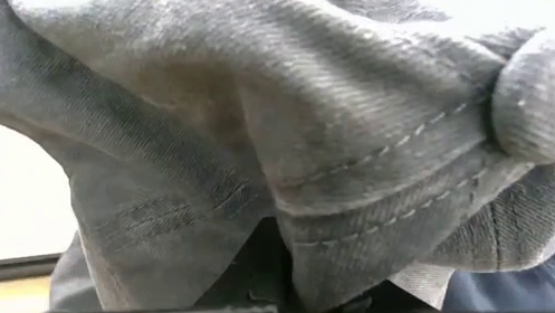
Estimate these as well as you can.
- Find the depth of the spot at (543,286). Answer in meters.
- 0.199 m.
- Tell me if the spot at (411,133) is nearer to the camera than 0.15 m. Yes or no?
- yes
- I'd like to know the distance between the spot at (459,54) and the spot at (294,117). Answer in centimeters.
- I'd say 3.1 cm.
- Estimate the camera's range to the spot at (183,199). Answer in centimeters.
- About 9.9 cm.
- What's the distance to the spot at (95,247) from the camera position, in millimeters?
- Roughly 103 mm.
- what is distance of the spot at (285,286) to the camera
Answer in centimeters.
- The camera is 6.9 cm from the spot at (285,286).
